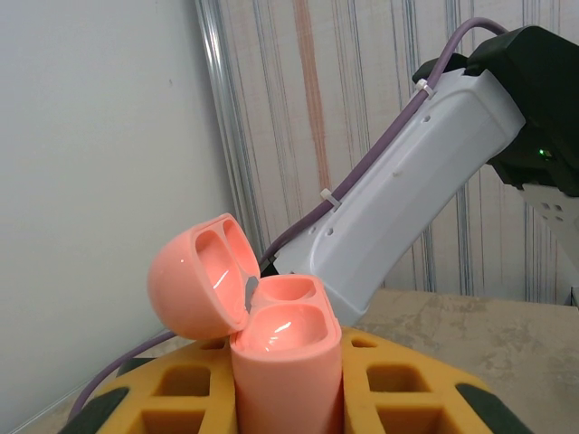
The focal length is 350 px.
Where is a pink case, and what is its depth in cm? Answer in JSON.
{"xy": [286, 354], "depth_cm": 5.8}
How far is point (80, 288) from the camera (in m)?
0.684
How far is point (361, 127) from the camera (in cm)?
77.5
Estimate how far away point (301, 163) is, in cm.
87.5
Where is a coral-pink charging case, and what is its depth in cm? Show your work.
Position in the image: (200, 273)
Endpoints: (184, 232), (225, 334)
Size in pixels = √((225 - 184)² + (334 - 232)²) = 110 px
Physical size ≈ 2.0 cm
Distance = focal length · physical size / size in pixels = 350 · 2.0 / 110 = 6.4 cm
